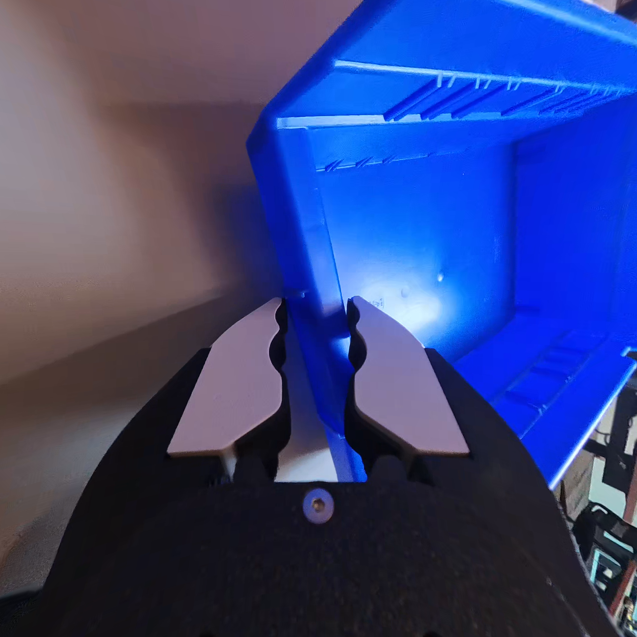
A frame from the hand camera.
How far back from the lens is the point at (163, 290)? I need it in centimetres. Its depth is about 12.6 centimetres.
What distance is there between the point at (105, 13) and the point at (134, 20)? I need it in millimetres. It comes to 9 millimetres.
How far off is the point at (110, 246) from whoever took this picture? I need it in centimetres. It's about 11.3 centimetres away.
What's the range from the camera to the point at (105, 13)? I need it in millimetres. About 101 millimetres from the camera.
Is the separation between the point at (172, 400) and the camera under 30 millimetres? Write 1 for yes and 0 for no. 0
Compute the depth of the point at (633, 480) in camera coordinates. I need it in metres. Its depth is about 1.302 metres.
